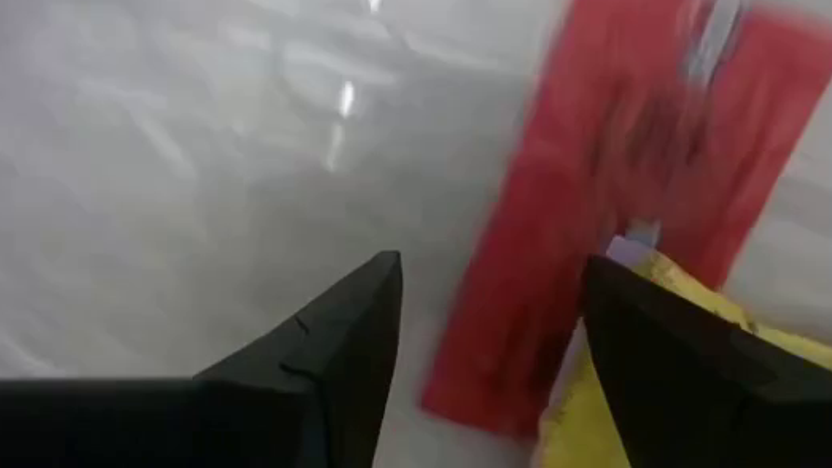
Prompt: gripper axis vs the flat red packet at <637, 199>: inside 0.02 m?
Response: nope

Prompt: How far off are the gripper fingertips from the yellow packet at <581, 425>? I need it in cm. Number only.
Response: 3.8

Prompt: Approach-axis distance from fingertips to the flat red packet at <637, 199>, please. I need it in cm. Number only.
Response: 1.1

